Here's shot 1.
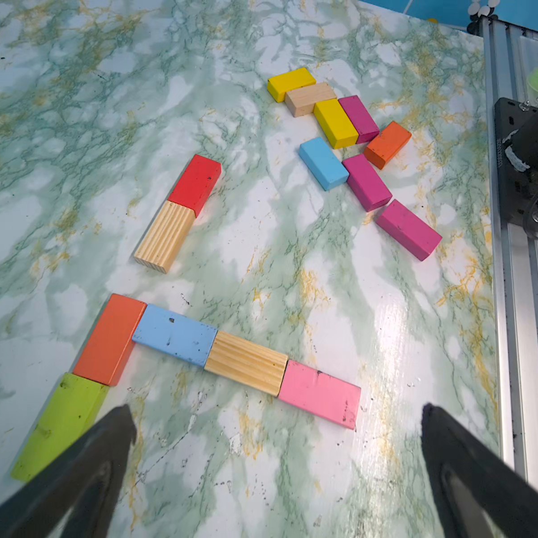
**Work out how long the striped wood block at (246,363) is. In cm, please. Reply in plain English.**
In real life, the striped wood block at (246,363) is about 6.0 centimeters long.

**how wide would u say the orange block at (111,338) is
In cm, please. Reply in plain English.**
The breadth of the orange block at (111,338) is about 3.4 centimeters.

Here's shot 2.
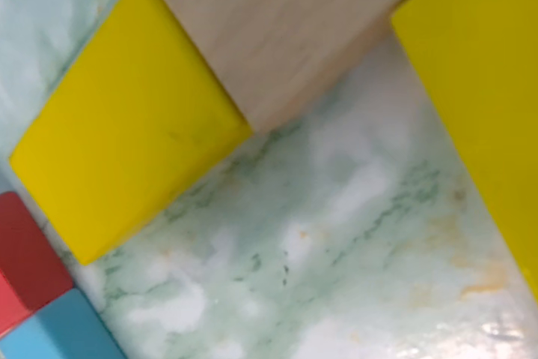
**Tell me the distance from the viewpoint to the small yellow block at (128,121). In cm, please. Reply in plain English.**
The distance from the camera to the small yellow block at (128,121) is 9.0 centimeters.

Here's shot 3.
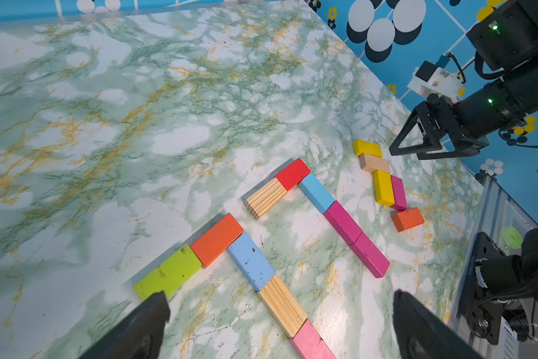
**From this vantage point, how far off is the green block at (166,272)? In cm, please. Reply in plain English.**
Measured from the camera, the green block at (166,272) is 24.5 centimeters away.

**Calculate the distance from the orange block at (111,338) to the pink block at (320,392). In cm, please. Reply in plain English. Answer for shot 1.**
distance from the orange block at (111,338) to the pink block at (320,392) is roughly 16.4 centimeters

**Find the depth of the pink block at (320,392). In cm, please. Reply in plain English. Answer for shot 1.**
The pink block at (320,392) is at a depth of 22.9 centimeters.

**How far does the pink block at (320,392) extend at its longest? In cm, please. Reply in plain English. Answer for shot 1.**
Tip to tip, the pink block at (320,392) measures about 6.0 centimeters.

